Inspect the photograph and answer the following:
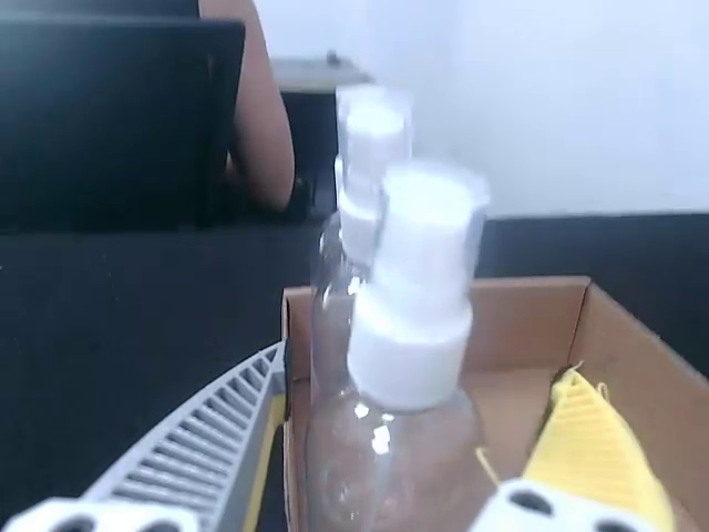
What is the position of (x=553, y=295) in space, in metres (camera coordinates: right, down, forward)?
(0.113, 0.019, 0.270)

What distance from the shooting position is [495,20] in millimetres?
1224

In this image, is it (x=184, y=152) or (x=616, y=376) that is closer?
(x=616, y=376)

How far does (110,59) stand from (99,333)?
36.3cm

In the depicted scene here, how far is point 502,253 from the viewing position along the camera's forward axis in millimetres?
449

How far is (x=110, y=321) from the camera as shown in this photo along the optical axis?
320 millimetres

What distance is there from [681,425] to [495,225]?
0.312 metres

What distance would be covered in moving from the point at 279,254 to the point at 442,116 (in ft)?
3.998

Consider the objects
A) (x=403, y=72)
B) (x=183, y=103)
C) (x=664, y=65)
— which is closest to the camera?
(x=183, y=103)

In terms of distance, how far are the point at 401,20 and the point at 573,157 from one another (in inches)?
35.20

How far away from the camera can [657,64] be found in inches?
31.64

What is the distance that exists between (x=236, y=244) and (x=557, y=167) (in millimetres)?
842

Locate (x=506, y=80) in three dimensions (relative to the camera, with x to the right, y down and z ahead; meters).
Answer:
(0.393, -0.424, 1.198)

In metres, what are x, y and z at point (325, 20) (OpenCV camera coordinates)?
(-0.052, -0.776, 1.643)

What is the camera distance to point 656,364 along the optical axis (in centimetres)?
22.8

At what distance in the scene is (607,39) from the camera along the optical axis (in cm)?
89.8

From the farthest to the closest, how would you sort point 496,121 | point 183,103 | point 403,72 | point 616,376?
point 403,72, point 496,121, point 183,103, point 616,376

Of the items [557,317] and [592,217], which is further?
[592,217]

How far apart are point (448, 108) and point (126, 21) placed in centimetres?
110.4

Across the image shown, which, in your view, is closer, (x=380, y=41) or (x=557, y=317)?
(x=557, y=317)

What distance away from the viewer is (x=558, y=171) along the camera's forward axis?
3.442 ft

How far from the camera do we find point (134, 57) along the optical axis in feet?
1.793

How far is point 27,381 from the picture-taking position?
0.875 feet
